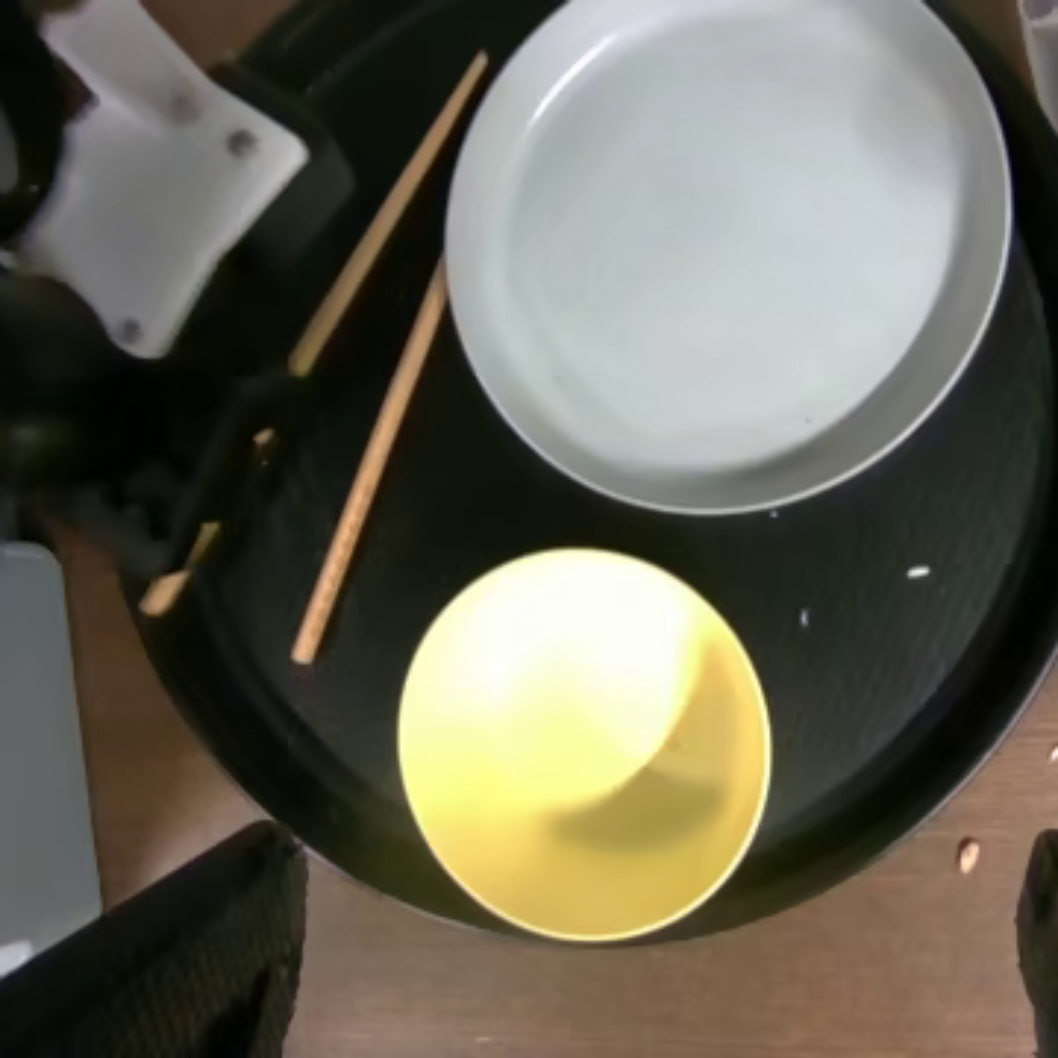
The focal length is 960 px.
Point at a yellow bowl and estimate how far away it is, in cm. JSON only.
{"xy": [586, 736], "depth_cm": 32.9}
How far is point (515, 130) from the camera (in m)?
0.33
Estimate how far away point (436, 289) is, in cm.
35.4
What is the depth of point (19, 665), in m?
0.37
